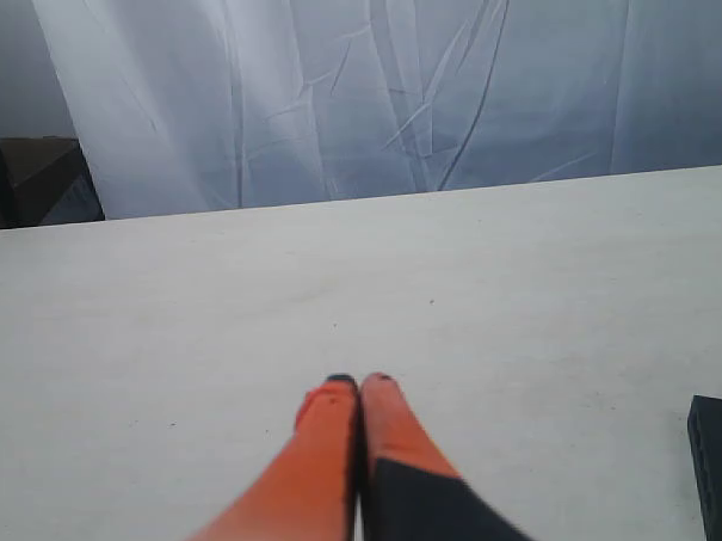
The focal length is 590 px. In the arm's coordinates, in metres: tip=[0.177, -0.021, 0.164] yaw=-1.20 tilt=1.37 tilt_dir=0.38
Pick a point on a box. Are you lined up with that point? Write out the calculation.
Box: pixel (719, 469)
Spot straight below the gripper: below the image
Offset right in the image ≈ 0.172 m
Offset up in the image ≈ 0.113 m
Image right, in the arm's axes = (cos(yaw), sin(yaw)) = (cos(-1.20), sin(-1.20)) = (0.362, -0.932)
Image up, in the arm's axes = (-sin(yaw), cos(yaw)) = (0.932, 0.362)
Move = offset right × image right + offset up × image up = 0.172 × (0.362, -0.932) + 0.113 × (0.932, 0.362) = (0.168, -0.119) m
Goal = tip + move = (0.177, -0.021) + (0.168, -0.119) = (0.345, -0.140) m
Distance to move = √(0.168² + (-0.119)²) = 0.206 m
Lined up (within 0.02 m)? 0.206 ≥ 0.02, so no
